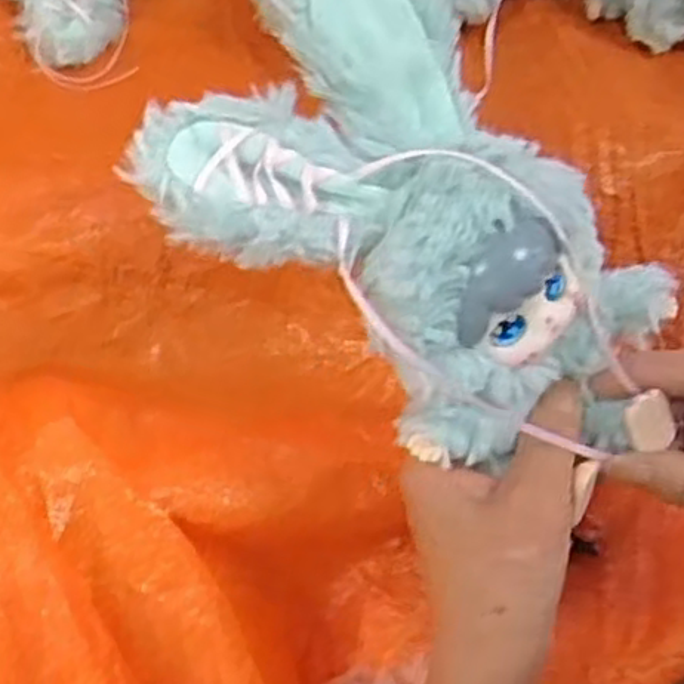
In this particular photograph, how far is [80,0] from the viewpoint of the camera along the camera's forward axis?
558 mm

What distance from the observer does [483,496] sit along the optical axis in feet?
1.170

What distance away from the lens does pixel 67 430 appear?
1.271 feet

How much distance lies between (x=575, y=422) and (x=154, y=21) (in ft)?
1.230

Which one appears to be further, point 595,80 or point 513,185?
point 595,80

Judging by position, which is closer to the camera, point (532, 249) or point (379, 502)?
point (532, 249)

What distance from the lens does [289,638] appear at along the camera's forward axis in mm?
476

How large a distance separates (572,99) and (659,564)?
0.802 ft

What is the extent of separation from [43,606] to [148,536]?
0.192ft

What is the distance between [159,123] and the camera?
13.35 inches

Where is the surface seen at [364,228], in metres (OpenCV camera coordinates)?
(0.007, -0.039, 0.332)

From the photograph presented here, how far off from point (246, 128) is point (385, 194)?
5.6 centimetres

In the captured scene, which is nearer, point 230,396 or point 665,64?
point 230,396

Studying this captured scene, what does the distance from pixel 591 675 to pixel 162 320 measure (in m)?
0.261

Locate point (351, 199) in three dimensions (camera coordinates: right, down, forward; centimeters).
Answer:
(0.3, -5.1, 34.0)

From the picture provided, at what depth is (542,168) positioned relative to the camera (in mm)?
343

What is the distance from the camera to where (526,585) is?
1.087ft

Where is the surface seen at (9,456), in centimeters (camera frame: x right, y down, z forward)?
(-13.7, 4.7, 37.5)

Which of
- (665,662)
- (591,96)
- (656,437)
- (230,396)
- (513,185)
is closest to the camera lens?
(513,185)

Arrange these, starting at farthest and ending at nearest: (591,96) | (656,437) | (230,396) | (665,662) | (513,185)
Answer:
(591,96)
(230,396)
(665,662)
(656,437)
(513,185)

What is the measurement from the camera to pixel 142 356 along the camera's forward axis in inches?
18.59

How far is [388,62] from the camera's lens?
0.340 meters

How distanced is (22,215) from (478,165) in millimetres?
251
